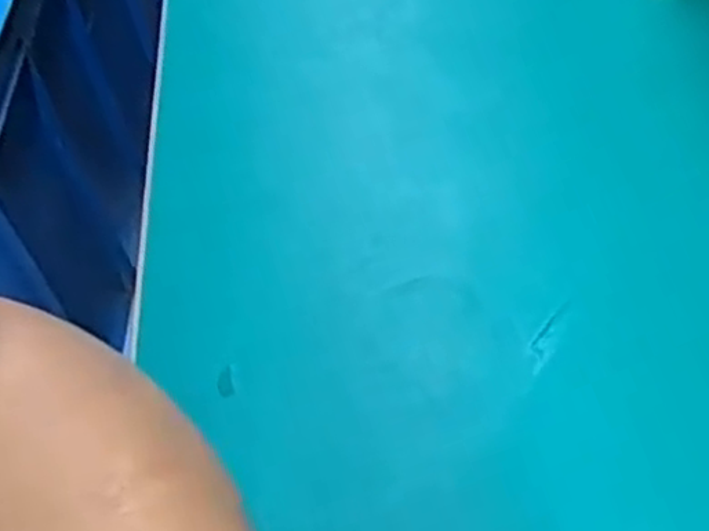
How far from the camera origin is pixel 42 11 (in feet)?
2.13

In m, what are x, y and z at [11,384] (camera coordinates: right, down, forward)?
(-0.117, 0.039, 0.339)

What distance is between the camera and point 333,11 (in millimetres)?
534

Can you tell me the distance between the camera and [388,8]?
20.61 inches

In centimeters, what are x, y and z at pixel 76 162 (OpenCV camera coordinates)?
(-20.7, -8.2, 70.3)

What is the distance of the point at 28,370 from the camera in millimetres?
345

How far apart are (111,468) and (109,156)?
43.3 cm

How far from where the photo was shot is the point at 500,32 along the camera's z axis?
1.707 feet

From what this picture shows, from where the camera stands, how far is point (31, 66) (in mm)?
642

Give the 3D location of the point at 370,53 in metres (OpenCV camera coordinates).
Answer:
(0.010, -0.127, 0.514)

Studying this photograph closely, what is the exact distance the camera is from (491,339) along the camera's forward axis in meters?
0.40

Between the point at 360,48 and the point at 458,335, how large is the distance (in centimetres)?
20.4

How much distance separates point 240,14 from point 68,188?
20.0 centimetres

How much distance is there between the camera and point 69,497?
1.071 feet

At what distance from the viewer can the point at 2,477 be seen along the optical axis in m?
0.32
